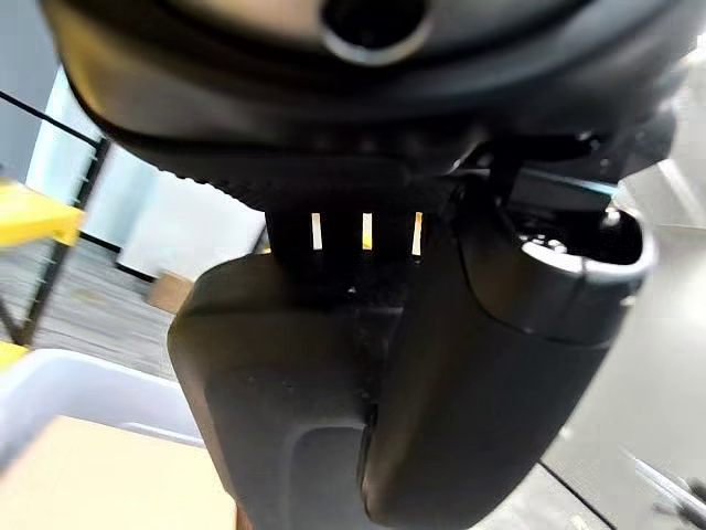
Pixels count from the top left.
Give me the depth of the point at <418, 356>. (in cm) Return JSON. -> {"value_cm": 7.7}
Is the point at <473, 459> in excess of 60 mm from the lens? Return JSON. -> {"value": true}
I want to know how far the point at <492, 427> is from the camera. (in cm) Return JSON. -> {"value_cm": 7.6}
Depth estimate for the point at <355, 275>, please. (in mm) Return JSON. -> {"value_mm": 105}
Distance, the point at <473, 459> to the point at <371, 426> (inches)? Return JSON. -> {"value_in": 1.2}
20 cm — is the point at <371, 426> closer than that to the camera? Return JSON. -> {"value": true}
